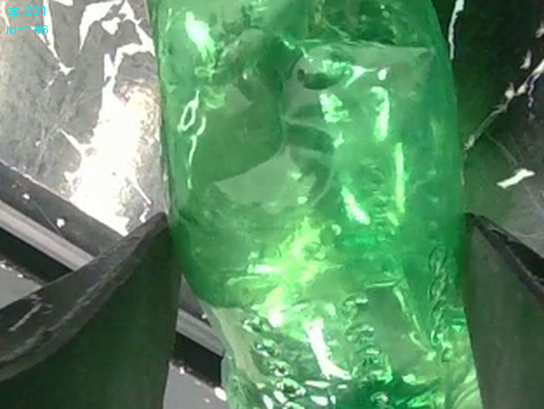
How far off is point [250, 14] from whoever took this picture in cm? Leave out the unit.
11.5
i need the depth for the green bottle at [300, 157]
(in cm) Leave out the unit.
12.0
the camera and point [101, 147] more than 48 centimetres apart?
no
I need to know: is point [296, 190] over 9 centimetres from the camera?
yes
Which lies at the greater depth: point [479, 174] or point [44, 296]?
point [479, 174]
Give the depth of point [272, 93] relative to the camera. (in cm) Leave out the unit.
11.7
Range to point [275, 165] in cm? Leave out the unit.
12.1
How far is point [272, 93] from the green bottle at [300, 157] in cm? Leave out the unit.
1.2
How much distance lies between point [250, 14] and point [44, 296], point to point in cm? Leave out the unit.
5.5
